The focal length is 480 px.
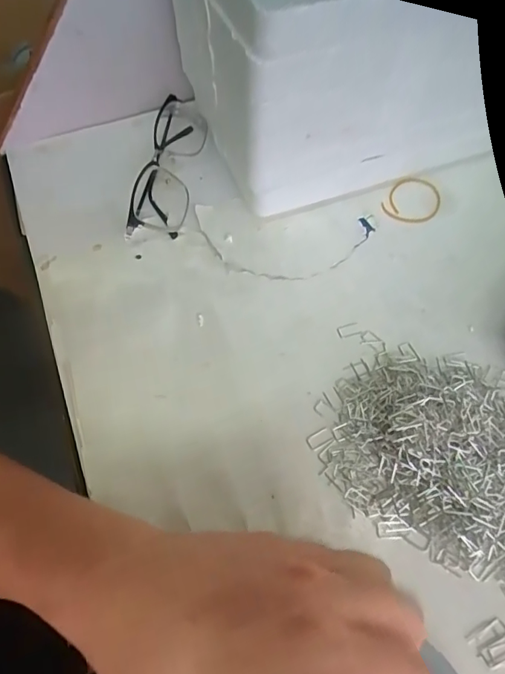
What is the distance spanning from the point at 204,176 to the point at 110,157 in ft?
0.474

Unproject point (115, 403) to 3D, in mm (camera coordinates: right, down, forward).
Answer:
(-85, 41, 300)

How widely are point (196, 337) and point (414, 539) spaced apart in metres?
0.178

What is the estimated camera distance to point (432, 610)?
244 mm

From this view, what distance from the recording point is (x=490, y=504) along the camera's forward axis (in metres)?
0.259

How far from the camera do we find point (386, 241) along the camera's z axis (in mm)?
364

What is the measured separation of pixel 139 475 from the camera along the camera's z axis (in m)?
0.275

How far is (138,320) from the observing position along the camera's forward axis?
333 millimetres

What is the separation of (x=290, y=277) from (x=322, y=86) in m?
0.123

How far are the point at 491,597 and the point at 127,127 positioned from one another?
447mm

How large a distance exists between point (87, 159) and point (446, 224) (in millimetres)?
344

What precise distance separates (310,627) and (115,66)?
35.8 centimetres

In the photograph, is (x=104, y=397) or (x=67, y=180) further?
(x=67, y=180)

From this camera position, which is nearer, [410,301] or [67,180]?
[410,301]

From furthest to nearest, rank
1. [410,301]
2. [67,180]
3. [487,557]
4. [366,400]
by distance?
[67,180] → [410,301] → [366,400] → [487,557]

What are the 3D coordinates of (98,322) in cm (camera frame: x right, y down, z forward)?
(-10.6, -1.0, 33.1)

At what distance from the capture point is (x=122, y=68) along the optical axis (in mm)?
348

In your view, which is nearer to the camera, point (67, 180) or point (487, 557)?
point (487, 557)

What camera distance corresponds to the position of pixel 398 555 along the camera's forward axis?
0.258m

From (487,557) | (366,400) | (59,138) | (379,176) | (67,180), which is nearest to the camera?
(487,557)

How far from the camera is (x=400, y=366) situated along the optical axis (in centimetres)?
30.9

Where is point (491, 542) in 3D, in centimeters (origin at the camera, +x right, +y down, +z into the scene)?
(12.6, 10.8, 25.5)

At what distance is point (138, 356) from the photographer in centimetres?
31.8
